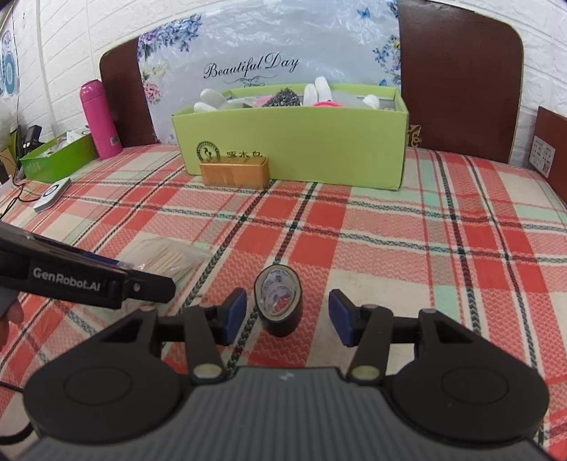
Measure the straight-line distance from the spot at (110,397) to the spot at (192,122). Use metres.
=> Approximately 0.312 m.
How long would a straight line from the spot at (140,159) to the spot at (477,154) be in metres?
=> Approximately 0.588 m.
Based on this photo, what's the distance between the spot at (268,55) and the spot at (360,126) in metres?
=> Approximately 0.234 m.
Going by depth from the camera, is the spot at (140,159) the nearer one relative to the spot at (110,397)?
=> No.
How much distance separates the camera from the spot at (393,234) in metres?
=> Approximately 0.223 m.
